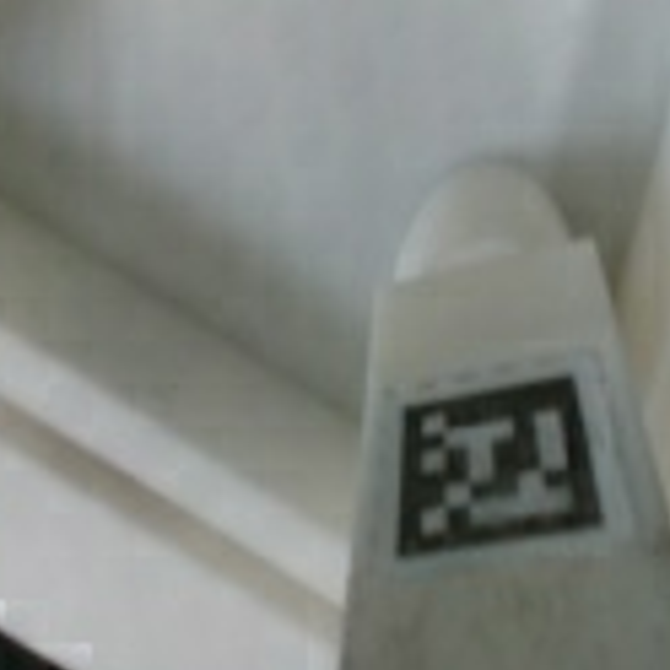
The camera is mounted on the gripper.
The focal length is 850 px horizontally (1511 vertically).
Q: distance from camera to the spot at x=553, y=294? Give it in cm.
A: 11.0 centimeters
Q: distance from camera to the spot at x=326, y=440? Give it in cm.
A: 15.0 centimeters
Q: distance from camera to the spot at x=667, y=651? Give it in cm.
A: 6.8 centimeters
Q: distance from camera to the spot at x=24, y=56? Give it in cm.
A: 15.1 centimeters
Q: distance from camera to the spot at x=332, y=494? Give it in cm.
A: 14.1 centimeters
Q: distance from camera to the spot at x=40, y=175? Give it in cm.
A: 15.4 centimeters
